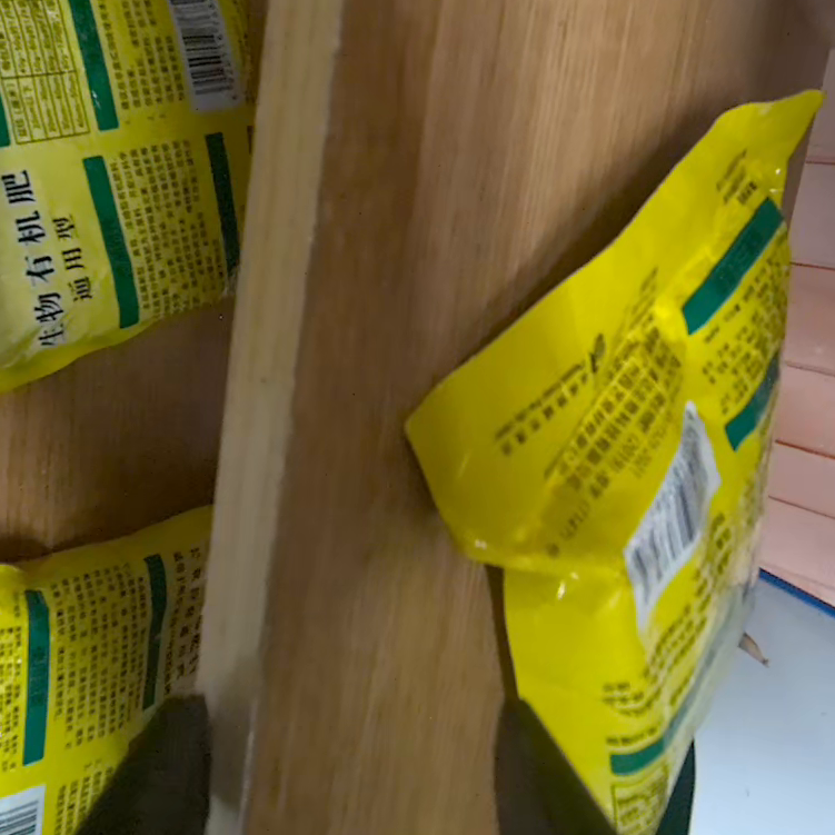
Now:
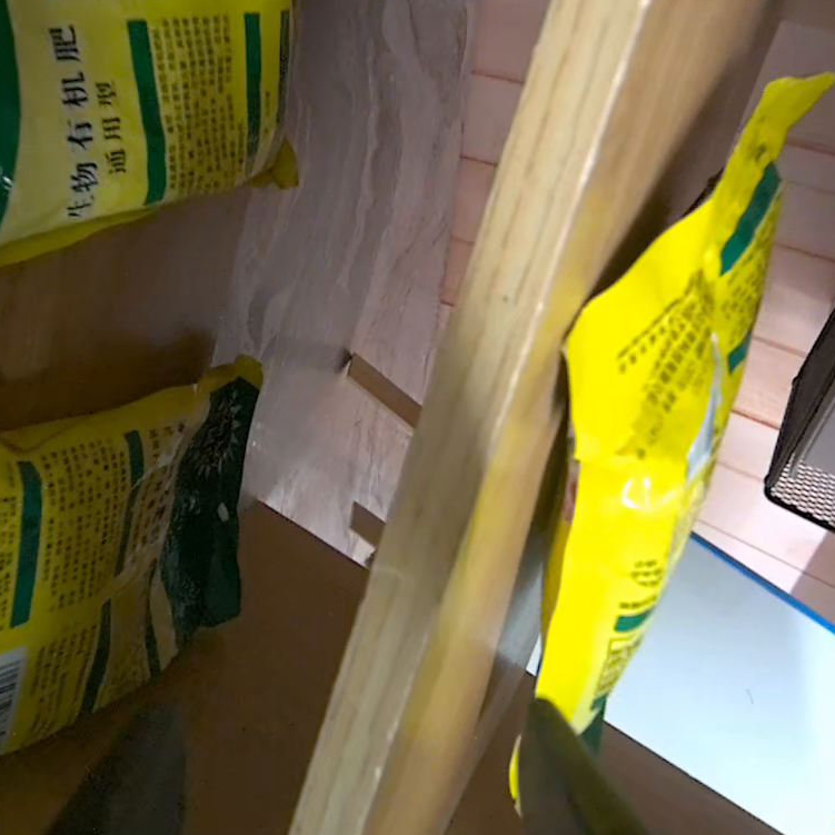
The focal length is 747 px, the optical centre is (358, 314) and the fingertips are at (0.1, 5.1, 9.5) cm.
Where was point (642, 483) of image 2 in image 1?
[570, 585]
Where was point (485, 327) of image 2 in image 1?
[253, 413]
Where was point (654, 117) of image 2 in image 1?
[500, 163]
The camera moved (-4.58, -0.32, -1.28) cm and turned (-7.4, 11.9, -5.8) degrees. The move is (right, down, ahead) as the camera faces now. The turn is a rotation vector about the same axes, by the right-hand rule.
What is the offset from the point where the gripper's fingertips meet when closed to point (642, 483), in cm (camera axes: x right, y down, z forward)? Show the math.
Same point in image 1: (570, 585)
Lens distortion: small
Corrected for the turn = (570, 585) rotated by (7.4, -11.9, 5.8) degrees = (383, 484)
Shift in x = 383 - 642 = -259 px
Pixels from centre = 383 - 358 = 25 px
Depth = (focal length * move right - pixels from centre * move ahead) / shift = (747 * (-4.58) - 25 * (-1.28)) / (-259) = (-3421.26 - (-32)) / (-259) = -3389.26 / (-259) = 13.1 cm
Right of the camera ≈ 5.0 cm
Down from the camera ≈ 2.8 cm
From the fingertips = (right, down, depth) - fingertips = (5.0, 2.8, 13.1) - (0.1, 5.1, 9.5) = (4.9, -2.3, 3.6) cm
Between the fingers? no
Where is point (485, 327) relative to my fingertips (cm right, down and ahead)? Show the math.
Same point in image 1: (253, 413)
Lens distortion: small
Corrected for the turn = (253, 413) rotated by (7.4, -11.9, 5.8) degrees = (84, 299)
Shift in x = 84 - 485 = -401 px
Pixels from centre = 84 - 358 = -274 px
Depth = (focal length * move right - pixels from centre * move ahead) / shift = (747 * (-4.58) - (-274) * (-1.28)) / (-401) = (-3421.26 - 350.72) / (-401) = -3771.98 / (-401) = 9.4 cm
Right of the camera = (x - centre x) * depth / focal length = (485 - 358) * 9.4 / 747 = 1.6 cm
Down from the camera = (y - centre y) * depth / focal length = (327 - 314) * 9.4 / 747 = 0.2 cm
From the fingertips = (right, down, depth) - fingertips = (1.6, 0.2, 9.4) - (0.1, 5.1, 9.5) = (1.5, -4.9, -0.1) cm
Between the fingers? no
